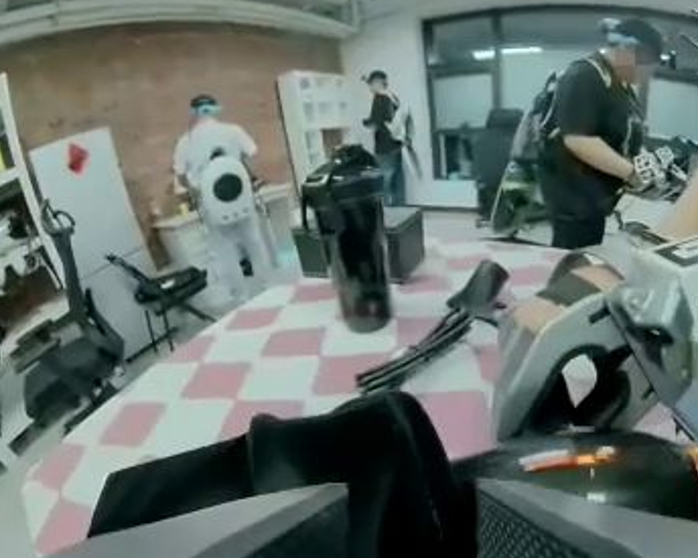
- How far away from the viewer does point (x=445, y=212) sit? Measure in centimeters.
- 406.4 cm
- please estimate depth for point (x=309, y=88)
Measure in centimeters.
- 343.2 cm
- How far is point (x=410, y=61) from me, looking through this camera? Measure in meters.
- 3.616 m
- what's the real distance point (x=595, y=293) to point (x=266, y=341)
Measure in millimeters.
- 379 mm
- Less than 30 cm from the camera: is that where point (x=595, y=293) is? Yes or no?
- yes
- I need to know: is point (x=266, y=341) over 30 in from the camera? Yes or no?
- no
